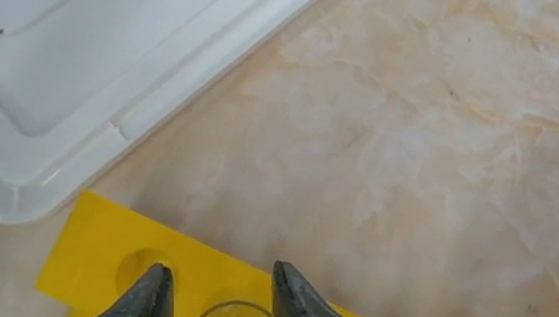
Prompt: Point <24, 237> closer than point <333, 46>?
Response: yes

Prompt: Estimate the distance from the camera to point <347, 224>. [metres] Number only.
Response: 0.296

Prompt: Please tell me the depth of point <468, 249> as seen from the camera. [metres] Number only.
Response: 0.300

Prompt: Along the viewing direction, how far away is point <462, 277>? [metres] Number only.
Response: 0.296

Prompt: Point <419, 230>: less than 0.5 metres from camera?
Response: yes

